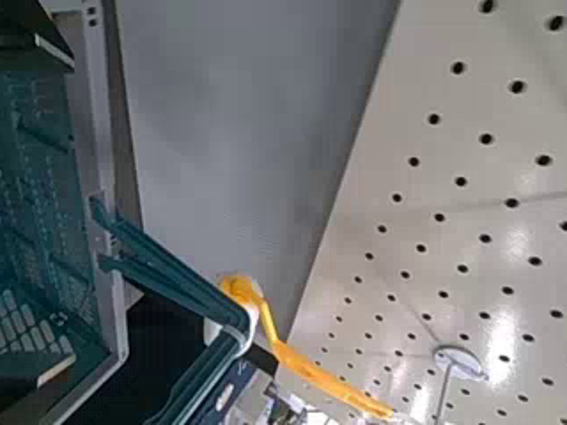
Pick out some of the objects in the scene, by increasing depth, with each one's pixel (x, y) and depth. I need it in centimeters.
1. teal plastic basket: [147, 264]; 25.6 cm
2. orange strap: [240, 289]; 27.6 cm

